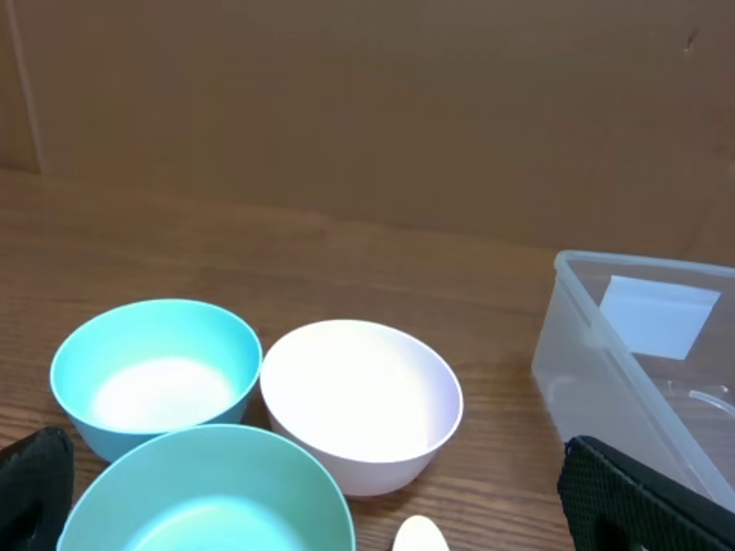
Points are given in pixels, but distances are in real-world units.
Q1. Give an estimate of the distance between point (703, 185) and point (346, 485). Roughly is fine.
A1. 55 cm

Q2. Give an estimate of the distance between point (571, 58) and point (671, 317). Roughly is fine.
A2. 29 cm

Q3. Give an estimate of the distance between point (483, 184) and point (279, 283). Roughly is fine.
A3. 28 cm

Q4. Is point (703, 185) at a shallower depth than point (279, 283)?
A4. nope

